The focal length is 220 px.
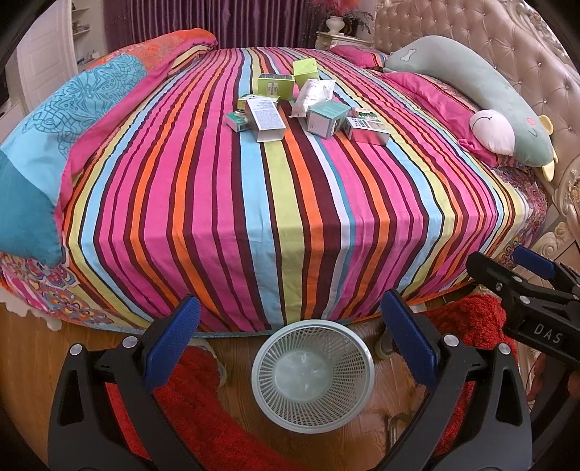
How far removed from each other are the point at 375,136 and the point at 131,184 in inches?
16.75

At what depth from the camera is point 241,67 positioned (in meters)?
0.68

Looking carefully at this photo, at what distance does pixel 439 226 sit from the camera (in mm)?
304

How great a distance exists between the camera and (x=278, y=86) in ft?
1.43

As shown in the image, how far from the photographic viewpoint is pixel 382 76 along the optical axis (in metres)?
0.78

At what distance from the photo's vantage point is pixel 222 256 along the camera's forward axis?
0.27 m

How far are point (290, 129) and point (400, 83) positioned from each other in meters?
0.75

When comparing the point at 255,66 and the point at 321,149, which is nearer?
the point at 321,149

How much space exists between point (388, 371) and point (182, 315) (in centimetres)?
73.1

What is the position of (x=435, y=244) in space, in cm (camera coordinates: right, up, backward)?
(25.5, -1.6, -32.8)

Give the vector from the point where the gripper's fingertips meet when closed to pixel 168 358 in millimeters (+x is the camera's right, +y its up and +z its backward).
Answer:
(-47, -13, 62)

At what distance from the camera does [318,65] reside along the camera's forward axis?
77.9cm

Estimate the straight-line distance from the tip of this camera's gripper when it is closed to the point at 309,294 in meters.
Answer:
0.24

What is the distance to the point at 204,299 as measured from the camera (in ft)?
1.07

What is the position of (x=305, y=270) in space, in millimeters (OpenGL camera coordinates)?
(22, -50, -315)

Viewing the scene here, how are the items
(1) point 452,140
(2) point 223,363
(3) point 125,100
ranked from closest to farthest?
(3) point 125,100, (1) point 452,140, (2) point 223,363

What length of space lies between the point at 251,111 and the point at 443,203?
1.180 feet

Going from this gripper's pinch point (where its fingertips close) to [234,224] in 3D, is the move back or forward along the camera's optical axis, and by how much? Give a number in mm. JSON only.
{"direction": "forward", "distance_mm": 132}

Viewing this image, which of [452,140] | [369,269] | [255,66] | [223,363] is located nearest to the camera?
[369,269]

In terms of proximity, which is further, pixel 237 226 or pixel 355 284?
pixel 355 284

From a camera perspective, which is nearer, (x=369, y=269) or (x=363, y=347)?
(x=369, y=269)

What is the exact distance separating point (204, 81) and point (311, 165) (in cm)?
56.0

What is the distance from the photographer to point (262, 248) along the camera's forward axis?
27.3cm

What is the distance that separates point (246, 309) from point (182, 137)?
33.3cm

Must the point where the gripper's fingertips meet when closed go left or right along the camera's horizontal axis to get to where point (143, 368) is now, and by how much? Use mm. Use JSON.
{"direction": "left", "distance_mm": 50}

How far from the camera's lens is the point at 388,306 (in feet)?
0.33

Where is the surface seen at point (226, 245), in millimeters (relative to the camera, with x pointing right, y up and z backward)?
(-77, -12, -264)
